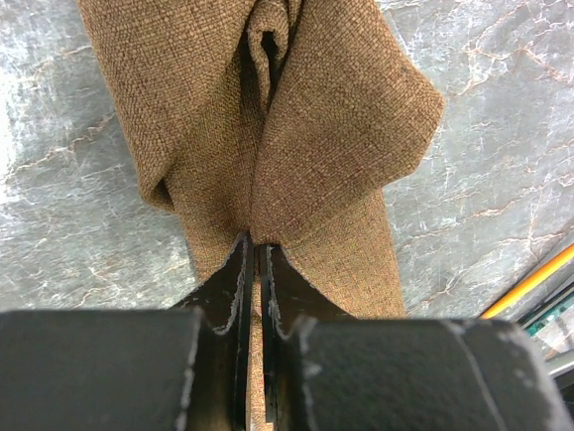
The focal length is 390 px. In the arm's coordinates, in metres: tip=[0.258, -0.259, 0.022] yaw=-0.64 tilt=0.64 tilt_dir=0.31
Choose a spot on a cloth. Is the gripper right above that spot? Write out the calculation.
Cloth: pixel (273, 103)
Where the gripper would land: (245, 228)
Error right in the image ≈ 0.004 m
Error up in the image ≈ 0.054 m
Image right, in the arm's axes = (cos(yaw), sin(yaw)) = (cos(-0.64), sin(-0.64)) = (0.802, -0.597)
Image up, in the arm's axes = (-sin(yaw), cos(yaw)) = (0.597, 0.802)
Move = error right * image right + error up * image up = 0.004 * (0.802, -0.597) + 0.054 * (0.597, 0.802) = (0.035, 0.041) m
New position = tip + move = (0.258, -0.259) + (0.035, 0.041) = (0.293, -0.218) m
Length of the move = sqrt(0.035^2 + 0.041^2) = 0.054 m
Lined up (within 0.02 m)? 0.054 >= 0.02, so no
